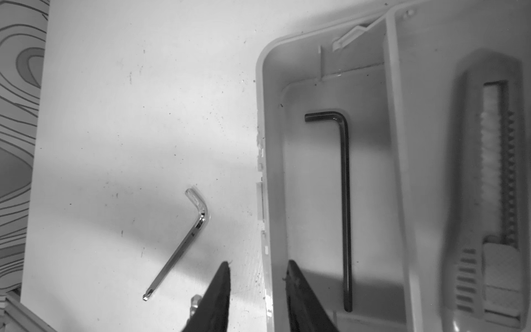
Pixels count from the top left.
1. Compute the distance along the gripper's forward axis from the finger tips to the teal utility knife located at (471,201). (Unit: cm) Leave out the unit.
2.3
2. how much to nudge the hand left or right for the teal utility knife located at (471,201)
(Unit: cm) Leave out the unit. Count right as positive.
12.5
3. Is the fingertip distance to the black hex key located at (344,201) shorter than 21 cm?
yes
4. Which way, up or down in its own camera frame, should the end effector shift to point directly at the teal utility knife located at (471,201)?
up
